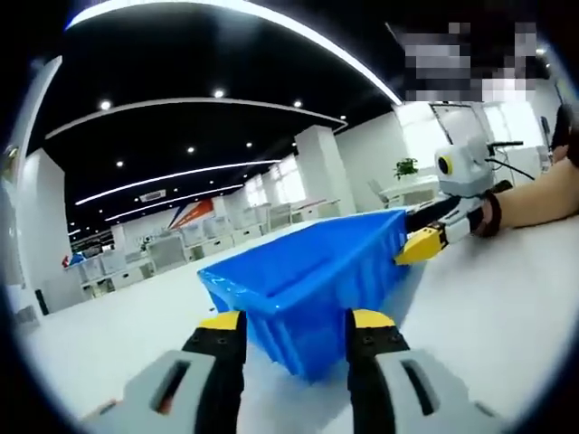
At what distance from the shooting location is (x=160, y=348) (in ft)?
0.489

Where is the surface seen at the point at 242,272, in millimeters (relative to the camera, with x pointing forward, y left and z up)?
(232, 69, -68)

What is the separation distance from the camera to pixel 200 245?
197.2 centimetres

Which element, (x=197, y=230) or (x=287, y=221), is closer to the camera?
(x=197, y=230)

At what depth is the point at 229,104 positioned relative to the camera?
2.750 metres

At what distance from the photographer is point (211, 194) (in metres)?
6.347

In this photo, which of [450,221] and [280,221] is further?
[280,221]

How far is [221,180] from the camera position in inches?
243.96

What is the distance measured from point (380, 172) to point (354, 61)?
10.104 ft

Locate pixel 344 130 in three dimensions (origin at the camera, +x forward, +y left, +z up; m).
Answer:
(4.947, -1.352, 2.551)

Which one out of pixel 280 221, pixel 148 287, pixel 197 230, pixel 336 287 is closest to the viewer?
pixel 336 287

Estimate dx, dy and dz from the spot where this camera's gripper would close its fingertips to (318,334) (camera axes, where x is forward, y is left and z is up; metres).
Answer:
(-0.025, -0.016, -0.019)

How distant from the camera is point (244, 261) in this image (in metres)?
0.239

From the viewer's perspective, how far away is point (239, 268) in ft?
0.758

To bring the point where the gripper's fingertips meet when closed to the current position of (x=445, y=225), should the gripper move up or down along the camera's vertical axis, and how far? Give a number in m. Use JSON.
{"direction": "up", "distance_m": 0.044}

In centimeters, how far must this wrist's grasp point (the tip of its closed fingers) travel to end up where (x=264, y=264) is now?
13.8

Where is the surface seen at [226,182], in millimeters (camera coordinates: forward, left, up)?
(6298, 2463, 1313)

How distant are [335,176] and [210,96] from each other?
3179mm

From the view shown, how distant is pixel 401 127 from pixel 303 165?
2.763 meters

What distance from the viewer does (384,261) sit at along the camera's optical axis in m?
0.169

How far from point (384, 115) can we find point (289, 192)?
11.732 ft

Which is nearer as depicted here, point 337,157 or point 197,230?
point 197,230

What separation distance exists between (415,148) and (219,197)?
633.1 cm

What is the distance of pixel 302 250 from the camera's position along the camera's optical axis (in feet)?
0.979

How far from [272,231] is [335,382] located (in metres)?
2.606

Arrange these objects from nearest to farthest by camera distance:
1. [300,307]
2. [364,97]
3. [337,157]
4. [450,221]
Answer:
[300,307], [450,221], [364,97], [337,157]

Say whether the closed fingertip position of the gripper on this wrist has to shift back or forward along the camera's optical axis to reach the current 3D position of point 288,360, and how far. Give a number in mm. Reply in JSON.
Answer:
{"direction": "back", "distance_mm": 28}
